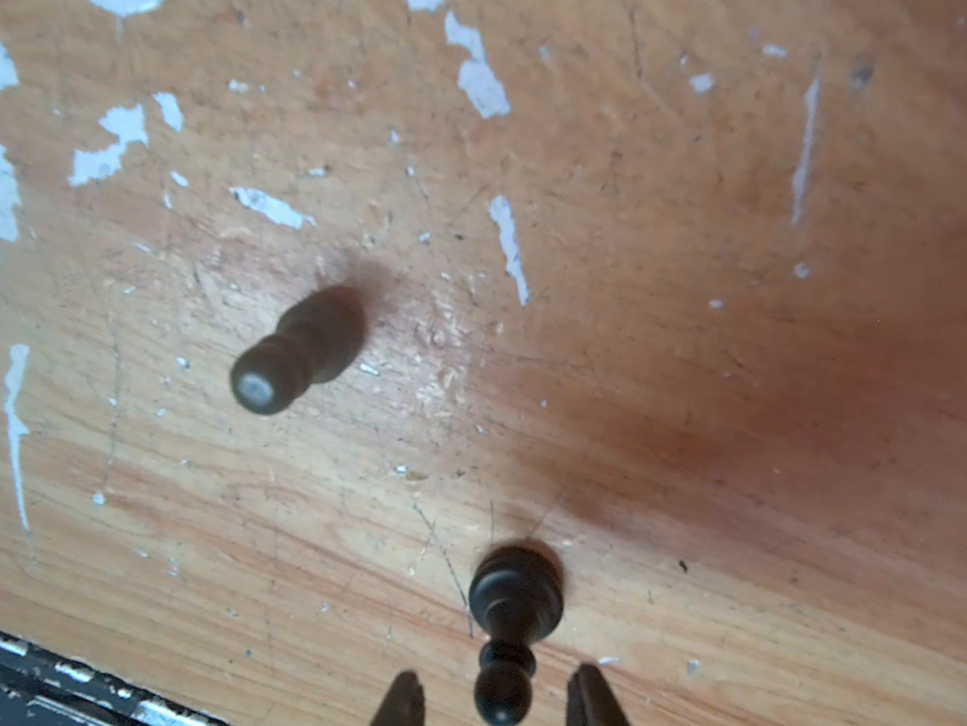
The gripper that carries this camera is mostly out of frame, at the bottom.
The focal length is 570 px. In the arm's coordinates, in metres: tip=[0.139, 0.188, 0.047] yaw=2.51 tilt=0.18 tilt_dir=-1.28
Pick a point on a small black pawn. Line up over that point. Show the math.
Small black pawn: pixel (514, 597)
Where the gripper would land: (522, 579)
Error right in the picture ≈ -0.002 m
Error up in the picture ≈ -0.003 m
Picture right, in the arm's axes = (cos(yaw), sin(yaw)) = (cos(2.51), sin(2.51)) = (-0.807, 0.590)
Picture up, in the arm's axes = (-sin(yaw), cos(yaw)) = (-0.590, -0.807)
Move = error right × picture right + error up × picture up = -0.002 × (-0.807, 0.590) + (-0.003) × (-0.590, -0.807) = (0.003, 0.001) m
Target = tip + move = (0.139, 0.188) + (0.003, 0.001) = (0.142, 0.189) m
Length of the move = √(0.003² + 0.001²) = 0.003 m
Lined up before the move (within 0.02 m)? 0.003 < 0.02, so yes
